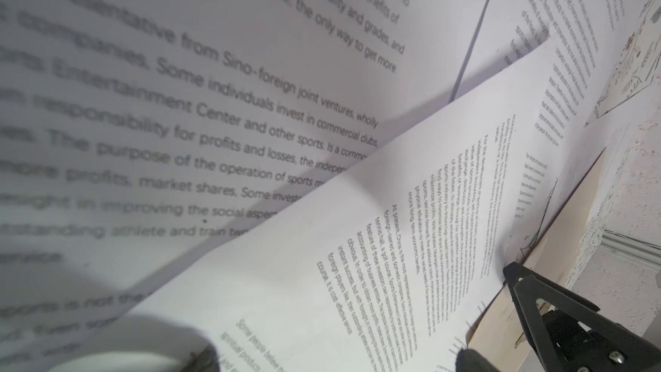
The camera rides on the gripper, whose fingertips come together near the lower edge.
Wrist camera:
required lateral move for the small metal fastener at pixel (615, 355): right
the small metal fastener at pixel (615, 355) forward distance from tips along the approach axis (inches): 2
